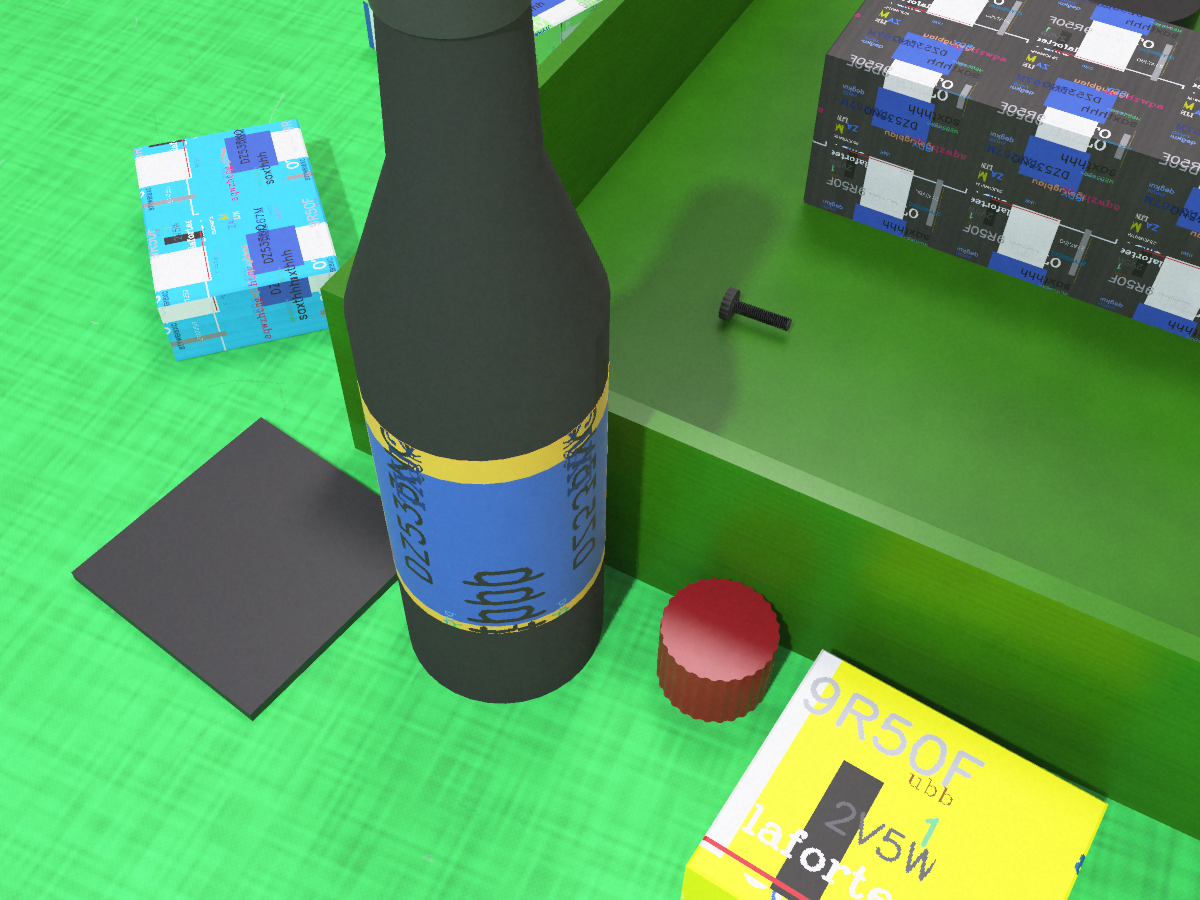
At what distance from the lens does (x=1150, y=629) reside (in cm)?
31.4

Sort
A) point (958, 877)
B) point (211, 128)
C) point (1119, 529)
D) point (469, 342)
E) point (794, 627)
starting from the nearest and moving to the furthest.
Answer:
point (469, 342), point (958, 877), point (794, 627), point (1119, 529), point (211, 128)

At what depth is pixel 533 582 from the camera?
33.6cm

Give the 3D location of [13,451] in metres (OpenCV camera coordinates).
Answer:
(-0.198, 0.001, 0.441)

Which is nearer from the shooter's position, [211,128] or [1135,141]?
[1135,141]

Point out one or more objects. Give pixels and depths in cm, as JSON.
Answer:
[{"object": "box", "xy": [235, 238], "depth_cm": 46.6}, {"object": "bolt", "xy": [750, 311], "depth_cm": 47.1}]

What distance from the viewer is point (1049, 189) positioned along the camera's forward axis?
45.8 centimetres

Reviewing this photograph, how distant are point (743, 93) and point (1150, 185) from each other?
0.188 m

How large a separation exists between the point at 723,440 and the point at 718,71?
278mm

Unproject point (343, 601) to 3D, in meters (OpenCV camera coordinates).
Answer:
(-0.079, 0.046, 0.400)

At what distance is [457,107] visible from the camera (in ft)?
0.778

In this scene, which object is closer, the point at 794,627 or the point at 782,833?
the point at 782,833

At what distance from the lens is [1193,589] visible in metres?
0.407

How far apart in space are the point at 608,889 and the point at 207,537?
0.554ft

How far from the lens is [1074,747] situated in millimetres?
358

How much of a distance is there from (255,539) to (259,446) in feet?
0.125

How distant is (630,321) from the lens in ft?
1.567

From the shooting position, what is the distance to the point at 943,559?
32.9cm
